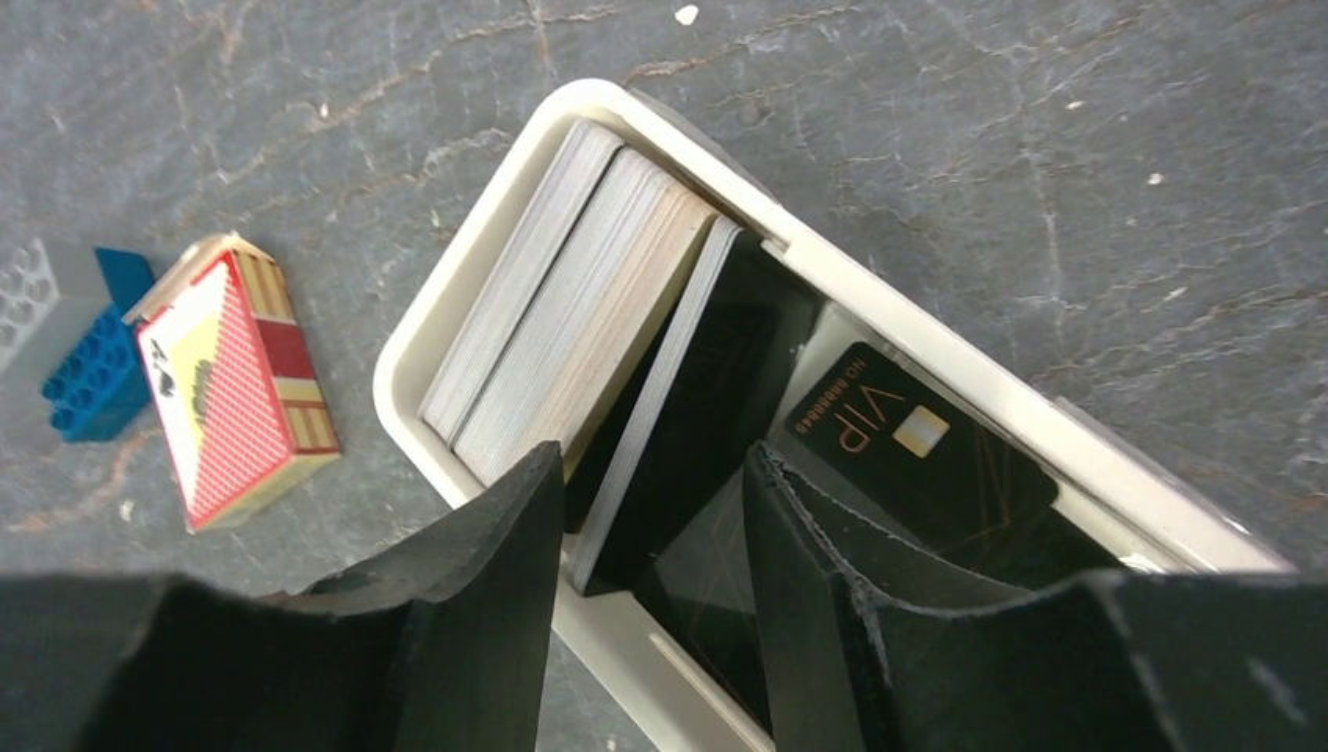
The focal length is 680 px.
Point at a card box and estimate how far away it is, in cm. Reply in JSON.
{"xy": [235, 384], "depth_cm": 25.4}
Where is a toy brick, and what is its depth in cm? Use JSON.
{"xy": [99, 364], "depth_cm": 29.2}
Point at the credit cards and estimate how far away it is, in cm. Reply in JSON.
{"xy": [713, 368], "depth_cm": 15.1}
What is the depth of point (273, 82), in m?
0.286
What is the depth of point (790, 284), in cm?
16.1
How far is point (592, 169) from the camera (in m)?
0.151
